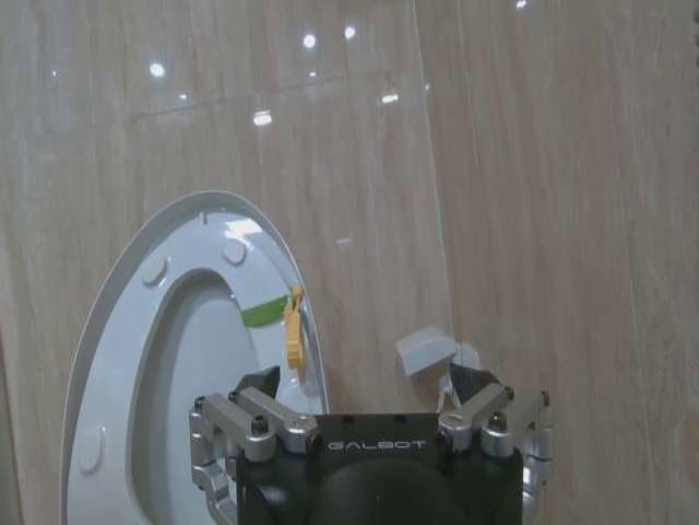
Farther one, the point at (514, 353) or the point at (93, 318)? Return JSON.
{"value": "point at (514, 353)"}

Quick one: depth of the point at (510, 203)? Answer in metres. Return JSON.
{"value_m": 0.614}

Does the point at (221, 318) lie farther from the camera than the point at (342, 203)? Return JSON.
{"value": false}

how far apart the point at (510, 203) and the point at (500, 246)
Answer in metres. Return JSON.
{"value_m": 0.064}

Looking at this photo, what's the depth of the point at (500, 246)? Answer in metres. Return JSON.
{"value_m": 0.647}

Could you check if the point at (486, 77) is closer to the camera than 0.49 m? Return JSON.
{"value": false}

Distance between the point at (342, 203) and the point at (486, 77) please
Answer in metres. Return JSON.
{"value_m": 0.381}

